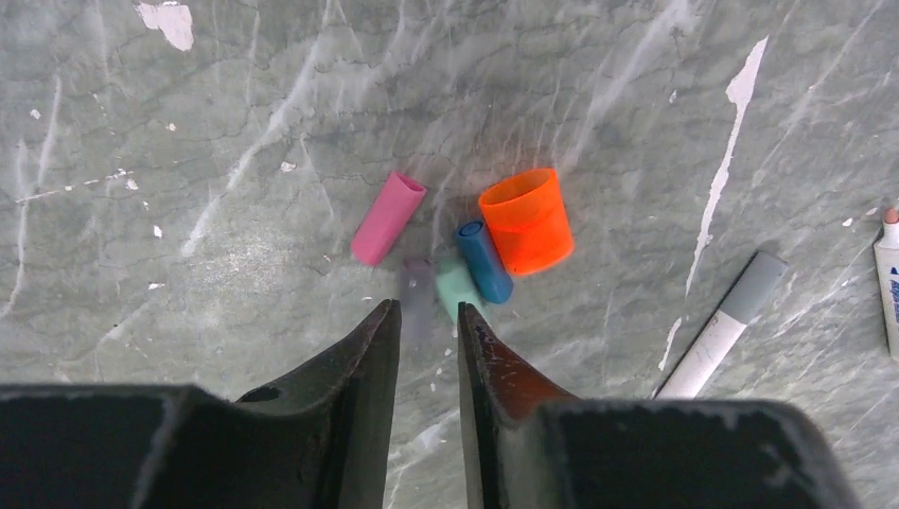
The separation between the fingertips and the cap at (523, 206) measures 1.8 inches.
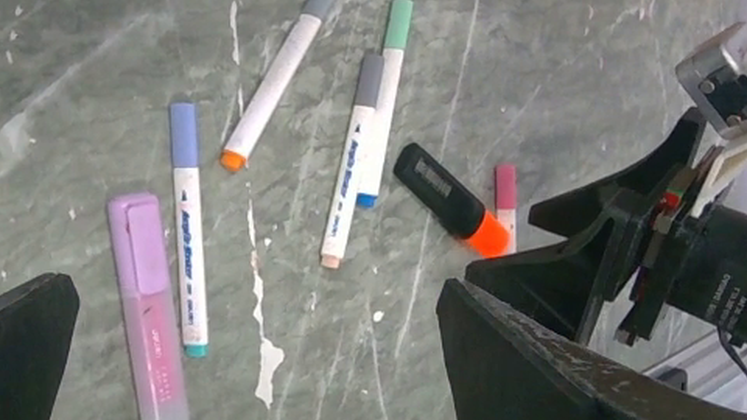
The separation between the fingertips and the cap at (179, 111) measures 7.2 inches.
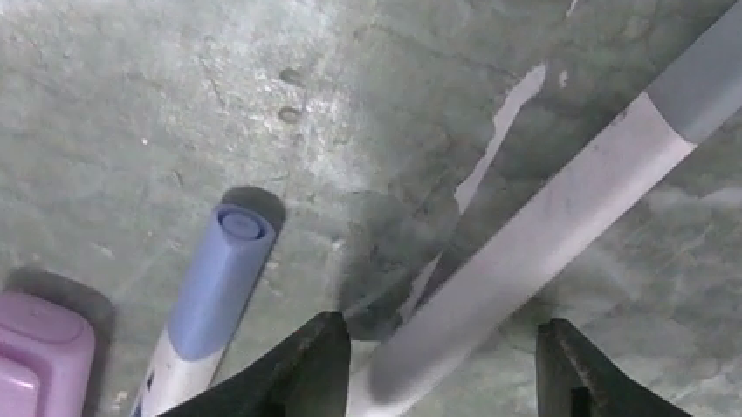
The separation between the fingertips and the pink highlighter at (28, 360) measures 3.2 inches.
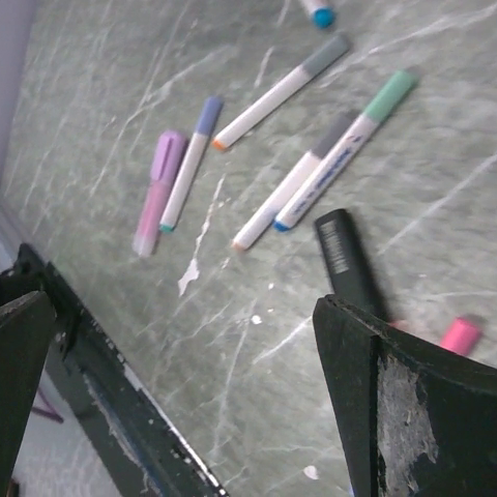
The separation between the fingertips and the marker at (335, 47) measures 8.5 inches.
